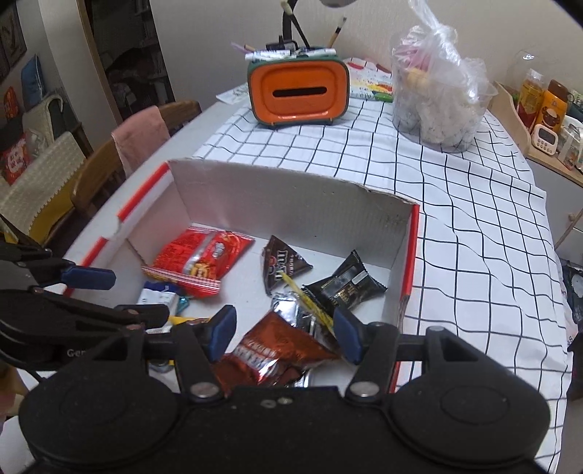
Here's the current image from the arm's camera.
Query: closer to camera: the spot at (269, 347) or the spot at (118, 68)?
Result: Looks like the spot at (269, 347).
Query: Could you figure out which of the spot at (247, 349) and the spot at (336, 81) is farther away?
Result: The more distant is the spot at (336, 81).
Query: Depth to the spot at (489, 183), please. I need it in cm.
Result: It's 38 centimeters away.
